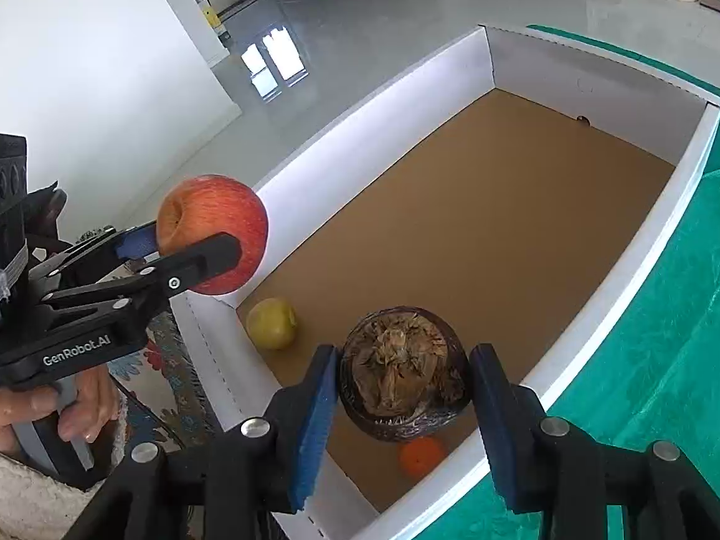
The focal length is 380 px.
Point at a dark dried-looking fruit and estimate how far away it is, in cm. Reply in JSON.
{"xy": [405, 375], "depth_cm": 9.8}
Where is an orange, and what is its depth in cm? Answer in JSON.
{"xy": [422, 456], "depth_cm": 23.5}
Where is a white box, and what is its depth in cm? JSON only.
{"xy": [610, 316], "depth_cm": 19.3}
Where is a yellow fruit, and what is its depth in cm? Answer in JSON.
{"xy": [271, 324], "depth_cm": 31.6}
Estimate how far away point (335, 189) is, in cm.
39.8
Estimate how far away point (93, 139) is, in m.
1.313
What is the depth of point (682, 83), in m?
0.258
